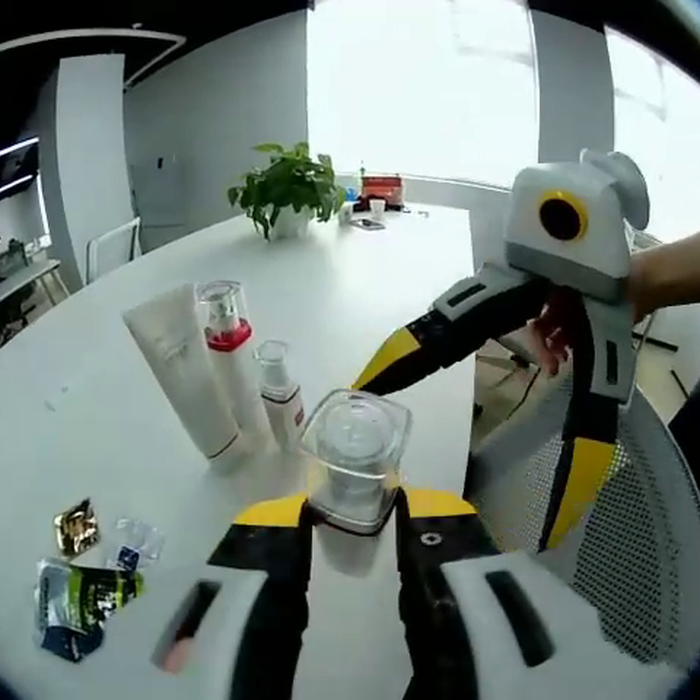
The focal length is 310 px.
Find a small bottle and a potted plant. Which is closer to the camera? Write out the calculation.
Small bottle: pixel (283, 401), depth ≈ 25.1 cm
Potted plant: pixel (283, 196), depth ≈ 85.1 cm
Depths: 25.1 < 85.1
Answer: small bottle
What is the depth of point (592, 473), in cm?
8.2
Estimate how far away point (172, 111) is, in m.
2.10
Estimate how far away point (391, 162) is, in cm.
205.6
